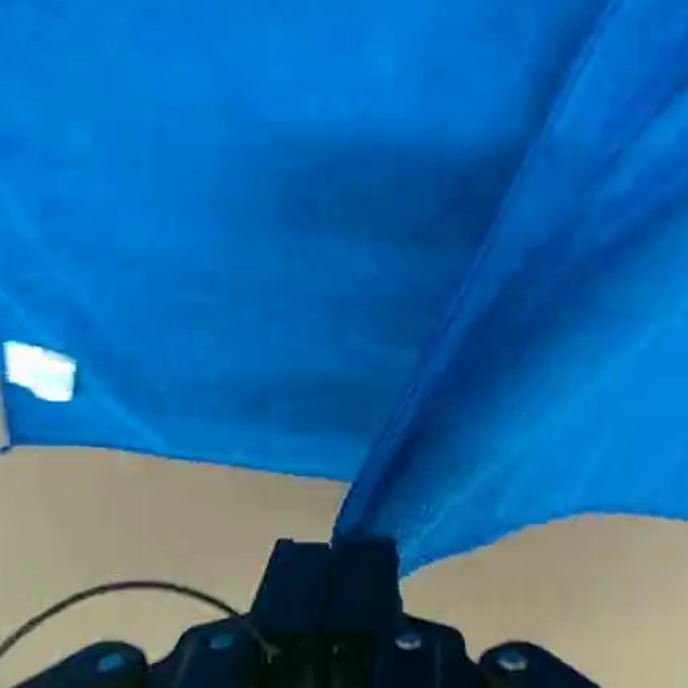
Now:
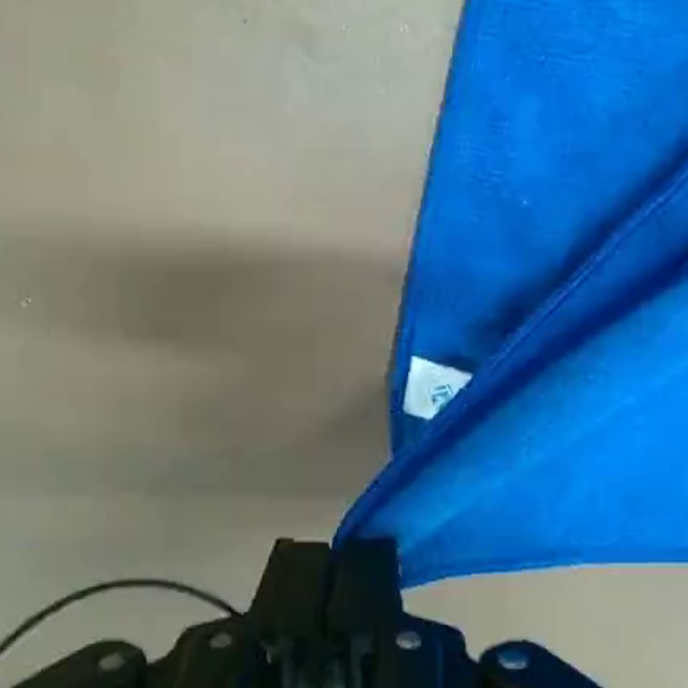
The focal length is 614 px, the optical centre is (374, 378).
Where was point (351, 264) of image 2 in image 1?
out of view
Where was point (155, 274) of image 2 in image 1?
out of view
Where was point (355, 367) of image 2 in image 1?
out of view
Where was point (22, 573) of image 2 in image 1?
out of view
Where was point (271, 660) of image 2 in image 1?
on the gripper
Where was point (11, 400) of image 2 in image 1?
out of view
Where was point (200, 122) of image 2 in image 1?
out of view
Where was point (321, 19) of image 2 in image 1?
out of view
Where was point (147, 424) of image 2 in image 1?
out of view
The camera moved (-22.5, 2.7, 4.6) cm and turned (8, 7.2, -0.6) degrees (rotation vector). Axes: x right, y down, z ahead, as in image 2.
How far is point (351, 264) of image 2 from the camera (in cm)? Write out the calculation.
In image 1: out of view, so can't triangulate
Depth by eye ≈ 20.9 cm
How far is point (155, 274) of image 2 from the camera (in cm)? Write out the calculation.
In image 1: out of view, so can't triangulate
Depth by eye ≈ 20.6 cm
